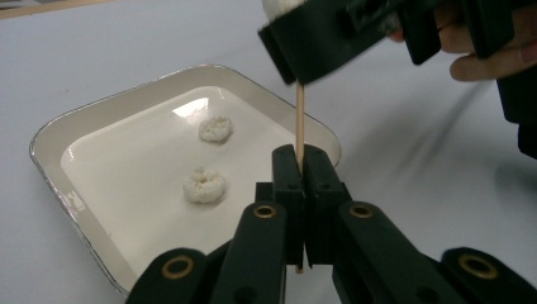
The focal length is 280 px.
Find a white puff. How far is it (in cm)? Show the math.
Pixel: (204, 186)
Edges: (183, 184), (224, 184)
Size in the image = 224 - 183 = 41 px
True size: about 2.3 cm
Distance = focal length * true size / size in the image = 280 * 2.3 / 41 = 15.7 cm
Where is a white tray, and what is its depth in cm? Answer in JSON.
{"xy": [118, 151], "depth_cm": 18.2}
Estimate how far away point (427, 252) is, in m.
0.152
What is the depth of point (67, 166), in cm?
17.1
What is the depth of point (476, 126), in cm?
24.0
